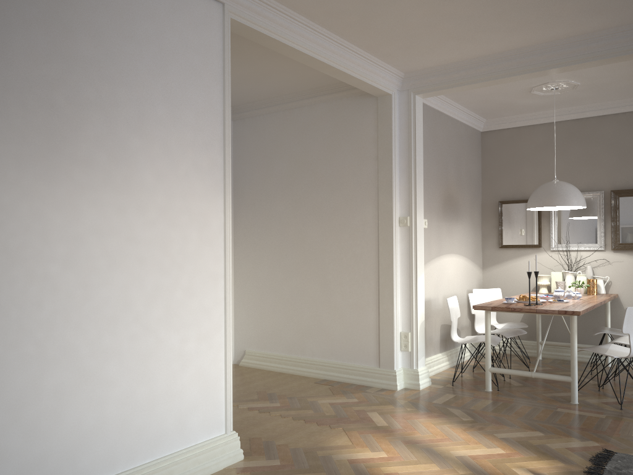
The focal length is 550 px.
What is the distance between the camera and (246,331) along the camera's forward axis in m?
5.90

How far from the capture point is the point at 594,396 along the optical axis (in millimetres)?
4548

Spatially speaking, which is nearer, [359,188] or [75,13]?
[75,13]

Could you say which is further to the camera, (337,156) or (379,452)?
(337,156)

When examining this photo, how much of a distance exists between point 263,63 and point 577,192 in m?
3.09

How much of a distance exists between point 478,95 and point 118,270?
4220mm

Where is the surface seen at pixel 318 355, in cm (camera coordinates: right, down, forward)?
(2, 107, 534)

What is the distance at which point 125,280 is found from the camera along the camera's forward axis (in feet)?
8.70

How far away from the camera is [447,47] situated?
13.9ft

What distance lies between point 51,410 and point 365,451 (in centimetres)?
183

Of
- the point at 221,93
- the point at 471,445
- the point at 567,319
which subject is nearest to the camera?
the point at 221,93

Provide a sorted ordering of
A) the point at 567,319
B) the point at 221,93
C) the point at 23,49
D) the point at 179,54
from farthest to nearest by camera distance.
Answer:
the point at 567,319 → the point at 221,93 → the point at 179,54 → the point at 23,49

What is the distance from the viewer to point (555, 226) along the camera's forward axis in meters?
6.17

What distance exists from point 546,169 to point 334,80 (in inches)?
112

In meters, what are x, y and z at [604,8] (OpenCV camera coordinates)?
(1.87, -1.54, 3.57)

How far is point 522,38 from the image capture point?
406cm

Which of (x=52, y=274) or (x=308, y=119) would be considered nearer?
(x=52, y=274)

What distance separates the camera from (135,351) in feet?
8.83

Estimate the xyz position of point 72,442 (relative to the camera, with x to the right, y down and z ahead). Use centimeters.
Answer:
(-108, 87, 243)

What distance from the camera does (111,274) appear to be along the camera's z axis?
8.50ft

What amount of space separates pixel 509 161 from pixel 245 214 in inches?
125

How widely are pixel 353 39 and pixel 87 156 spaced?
7.64ft

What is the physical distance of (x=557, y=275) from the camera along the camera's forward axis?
19.9ft
